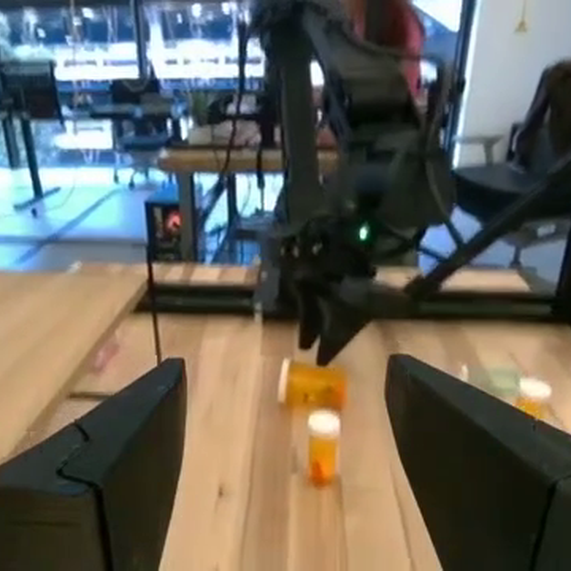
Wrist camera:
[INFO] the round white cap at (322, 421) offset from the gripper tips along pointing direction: 0.268 metres
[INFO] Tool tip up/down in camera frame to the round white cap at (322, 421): down
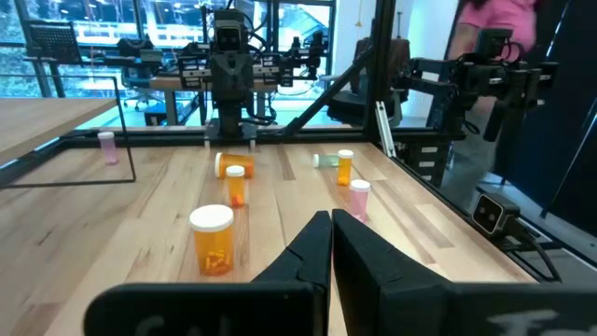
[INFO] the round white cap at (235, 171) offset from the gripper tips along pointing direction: 0.324 metres
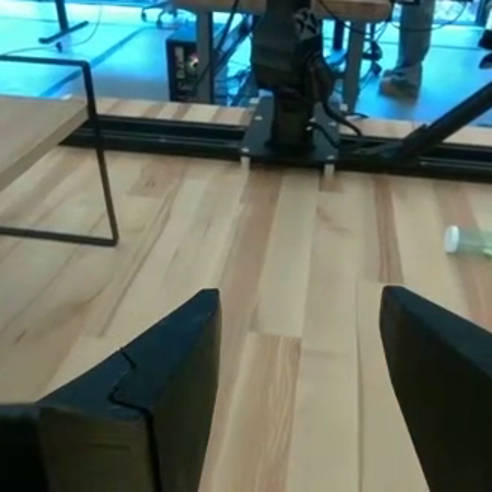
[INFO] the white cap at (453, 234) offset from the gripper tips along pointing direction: 0.363 metres
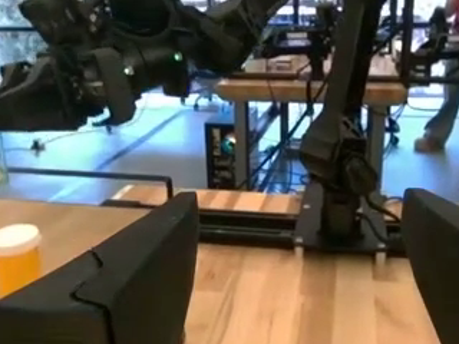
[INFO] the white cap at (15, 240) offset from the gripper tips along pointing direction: 0.127 metres
